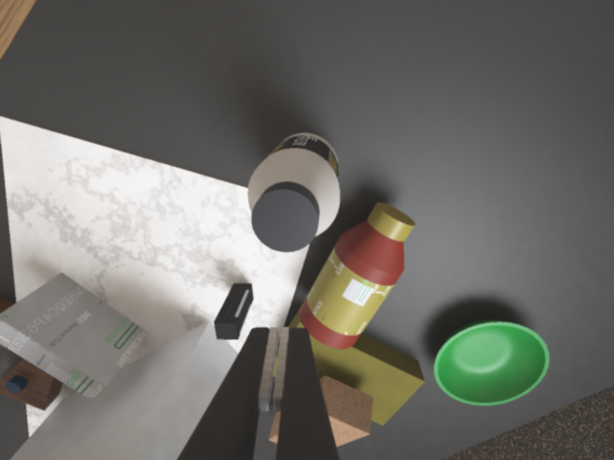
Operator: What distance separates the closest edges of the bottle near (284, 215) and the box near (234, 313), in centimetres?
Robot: ~8.7 centimeters
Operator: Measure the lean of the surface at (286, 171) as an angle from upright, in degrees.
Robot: ~28°
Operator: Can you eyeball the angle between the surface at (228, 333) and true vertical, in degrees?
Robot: ~90°
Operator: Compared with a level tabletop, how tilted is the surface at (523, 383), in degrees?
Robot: ~61°
